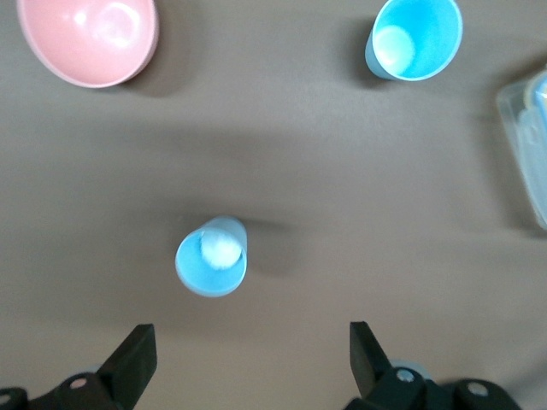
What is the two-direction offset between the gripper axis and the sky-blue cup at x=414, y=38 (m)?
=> 0.161 m to the right and 0.215 m up
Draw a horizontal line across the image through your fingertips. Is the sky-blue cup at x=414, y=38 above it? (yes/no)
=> yes
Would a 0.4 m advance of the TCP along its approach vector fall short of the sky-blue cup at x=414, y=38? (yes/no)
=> no
